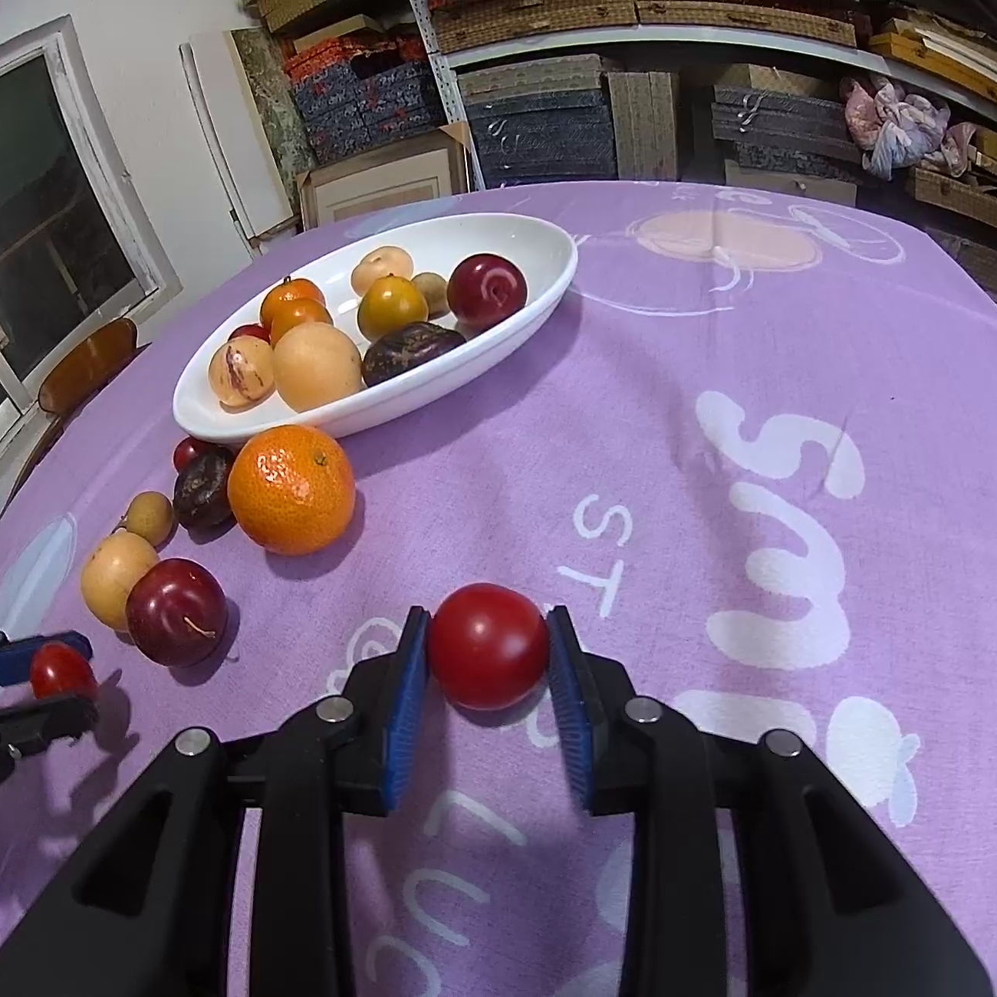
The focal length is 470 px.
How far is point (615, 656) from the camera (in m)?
0.125
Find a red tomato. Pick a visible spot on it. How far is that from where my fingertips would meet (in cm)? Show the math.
Where the fingertips would meet: at (490, 635), depth ≈ 12.9 cm
Red tomato: at (486, 631), depth ≈ 10.8 cm
Forward = object depth − fingertip depth = 10.8 − 12.9 = -2.1 cm
Right of the fingertips ≈ -0.1 cm
Down from the fingertips ≈ -0.7 cm
Total distance = √(forward² + right² + down²) = √((-2.1)² + (-0.1)² + (-0.7)²) = 2.2 cm
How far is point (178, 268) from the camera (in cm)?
108.1
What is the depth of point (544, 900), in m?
0.085
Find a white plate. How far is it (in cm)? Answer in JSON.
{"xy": [537, 247], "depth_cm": 26.3}
